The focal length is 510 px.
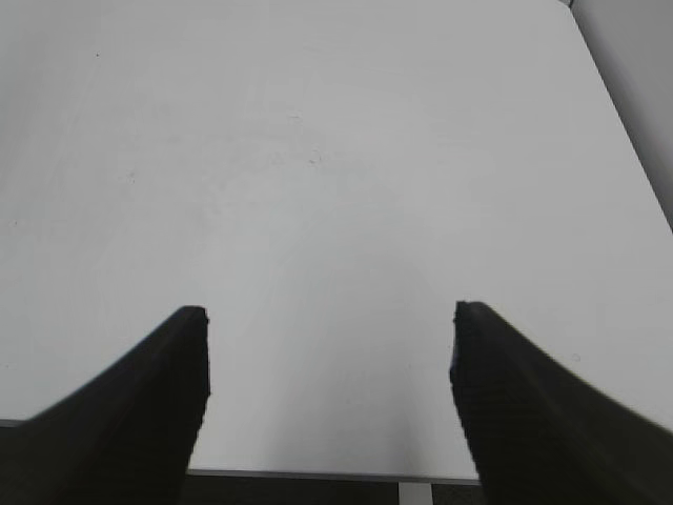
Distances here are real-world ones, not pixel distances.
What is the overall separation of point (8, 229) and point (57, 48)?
216 mm

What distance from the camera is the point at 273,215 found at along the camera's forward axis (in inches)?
16.32

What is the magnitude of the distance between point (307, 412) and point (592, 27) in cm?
57.7

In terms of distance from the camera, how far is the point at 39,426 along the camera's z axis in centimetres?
7.3

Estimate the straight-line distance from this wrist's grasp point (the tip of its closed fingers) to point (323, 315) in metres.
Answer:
0.248

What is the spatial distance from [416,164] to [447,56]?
169 millimetres

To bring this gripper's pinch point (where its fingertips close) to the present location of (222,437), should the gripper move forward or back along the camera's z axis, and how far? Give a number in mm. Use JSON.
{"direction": "forward", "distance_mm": 192}

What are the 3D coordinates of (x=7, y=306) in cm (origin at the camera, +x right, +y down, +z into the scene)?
(-22.1, 4.9, 34.7)

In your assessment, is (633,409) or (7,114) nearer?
(633,409)

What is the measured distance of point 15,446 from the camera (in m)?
0.068

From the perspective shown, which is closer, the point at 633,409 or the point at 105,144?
the point at 633,409

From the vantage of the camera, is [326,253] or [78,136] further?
[78,136]

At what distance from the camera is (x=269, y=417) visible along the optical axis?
0.322 m

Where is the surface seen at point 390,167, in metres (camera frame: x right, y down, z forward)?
(0.046, -0.058, 0.456)

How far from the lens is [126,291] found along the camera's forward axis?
0.363 meters

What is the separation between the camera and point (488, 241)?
41.9cm

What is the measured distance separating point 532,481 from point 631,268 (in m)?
0.393

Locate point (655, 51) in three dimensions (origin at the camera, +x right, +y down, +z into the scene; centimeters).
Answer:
(33.7, -19.4, 55.3)

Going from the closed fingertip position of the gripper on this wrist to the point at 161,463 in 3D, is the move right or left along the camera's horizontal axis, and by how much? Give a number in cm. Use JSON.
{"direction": "left", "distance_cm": 3.0}

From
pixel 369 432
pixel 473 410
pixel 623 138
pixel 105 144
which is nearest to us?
pixel 473 410

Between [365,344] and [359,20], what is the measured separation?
388 millimetres

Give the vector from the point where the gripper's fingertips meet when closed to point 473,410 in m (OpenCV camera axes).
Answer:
(0.029, 0.012, -0.013)

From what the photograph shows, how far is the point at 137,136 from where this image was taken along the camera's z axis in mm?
449

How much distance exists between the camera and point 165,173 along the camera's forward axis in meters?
0.429

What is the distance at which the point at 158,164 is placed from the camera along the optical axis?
0.433 metres

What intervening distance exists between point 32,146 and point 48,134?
1.8cm

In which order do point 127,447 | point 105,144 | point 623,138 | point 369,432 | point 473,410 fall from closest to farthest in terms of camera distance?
point 127,447 < point 473,410 < point 369,432 < point 105,144 < point 623,138
